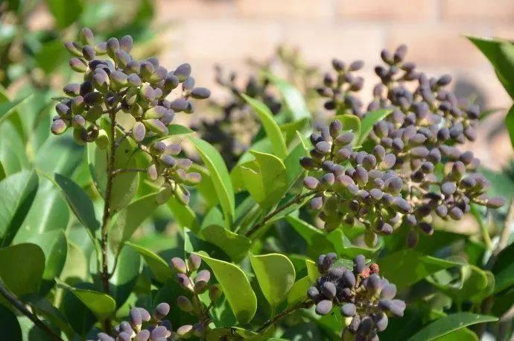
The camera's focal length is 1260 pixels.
The true width of the twig near (x=107, y=212) is 0.4 centimetres.
Relative to the camera, the twig near (x=107, y=212) sits at a depth of 85.5 centimetres.
